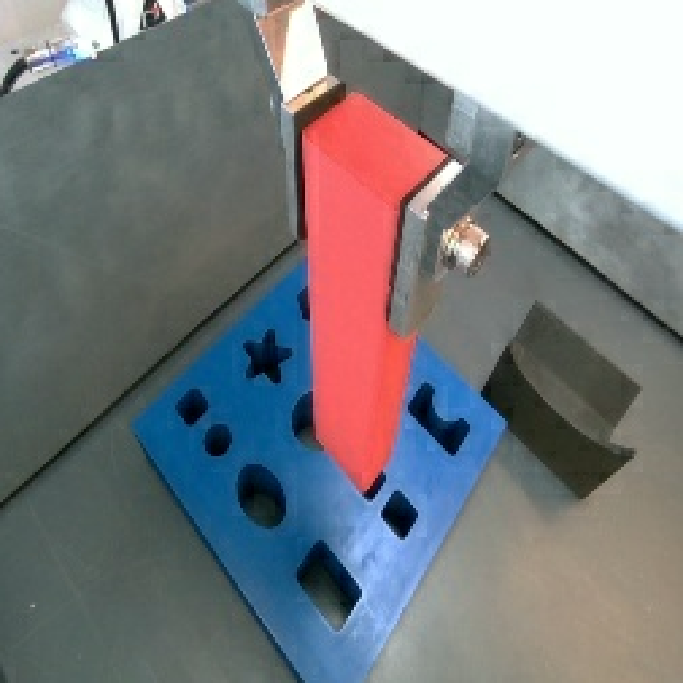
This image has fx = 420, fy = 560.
nearer of the surface at (152, 82) and the surface at (454, 365): surface at (152, 82)
the surface at (287, 265) z-depth (centimeters): 49.6
the surface at (454, 365) to the surface at (287, 265) straight line (centimeters): 20.8
the surface at (357, 249) distance from lens (centimeters): 13.6
the surface at (414, 282) camera depth (centimeters): 12.5
range to the surface at (592, 633) (centimeters): 34.9
lens-to-surface at (28, 560) distance (centimeters): 32.9
d(the surface at (28, 560), the surface at (592, 633)) (centimeters): 46.2
